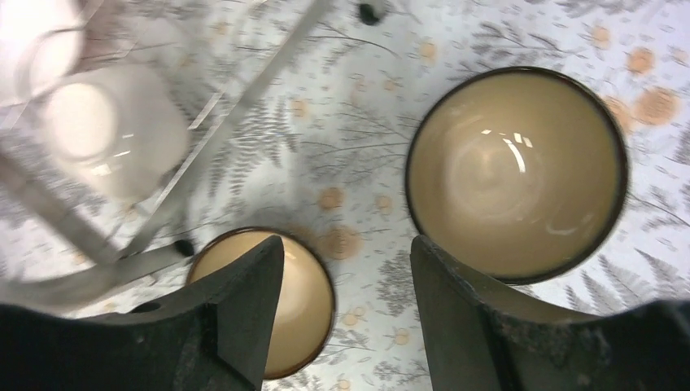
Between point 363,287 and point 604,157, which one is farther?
point 363,287

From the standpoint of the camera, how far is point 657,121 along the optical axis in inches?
11.14

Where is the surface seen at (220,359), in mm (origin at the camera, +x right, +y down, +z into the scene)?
(-29, 36, 78)

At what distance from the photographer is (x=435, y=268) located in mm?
107

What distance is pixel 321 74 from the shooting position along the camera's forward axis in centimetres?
29.6

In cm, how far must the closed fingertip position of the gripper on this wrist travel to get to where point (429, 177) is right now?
9.9

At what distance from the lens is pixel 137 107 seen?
0.226m

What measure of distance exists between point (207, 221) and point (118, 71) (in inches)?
5.28

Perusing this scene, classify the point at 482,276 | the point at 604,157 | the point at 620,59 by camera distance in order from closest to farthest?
the point at 482,276, the point at 604,157, the point at 620,59

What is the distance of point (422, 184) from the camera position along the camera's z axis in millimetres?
218

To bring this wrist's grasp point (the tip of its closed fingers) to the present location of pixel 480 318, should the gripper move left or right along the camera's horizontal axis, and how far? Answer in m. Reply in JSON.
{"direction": "right", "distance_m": 0.028}

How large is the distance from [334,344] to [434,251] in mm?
226

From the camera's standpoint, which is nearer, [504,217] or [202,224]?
[504,217]

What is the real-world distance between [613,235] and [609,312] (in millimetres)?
66

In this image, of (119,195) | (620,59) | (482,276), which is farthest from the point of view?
(620,59)

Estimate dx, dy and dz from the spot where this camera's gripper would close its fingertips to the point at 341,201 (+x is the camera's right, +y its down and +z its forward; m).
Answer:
(-0.005, -0.017, 0.152)

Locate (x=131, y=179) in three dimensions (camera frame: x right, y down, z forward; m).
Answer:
(-0.146, -0.013, 0.235)

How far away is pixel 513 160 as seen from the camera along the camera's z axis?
247mm

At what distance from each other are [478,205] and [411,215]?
76 mm

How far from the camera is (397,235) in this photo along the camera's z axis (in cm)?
30.1

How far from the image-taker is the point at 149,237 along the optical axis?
0.912ft

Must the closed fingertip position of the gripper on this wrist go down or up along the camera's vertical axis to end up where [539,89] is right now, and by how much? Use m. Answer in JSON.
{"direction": "up", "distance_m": 0.081}

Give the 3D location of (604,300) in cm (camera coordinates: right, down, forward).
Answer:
(21.7, 8.6, 29.4)

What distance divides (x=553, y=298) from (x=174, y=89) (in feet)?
1.220

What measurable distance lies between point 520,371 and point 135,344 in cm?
5.9

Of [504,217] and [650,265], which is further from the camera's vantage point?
[650,265]

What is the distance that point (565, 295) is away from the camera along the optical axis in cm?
29.6
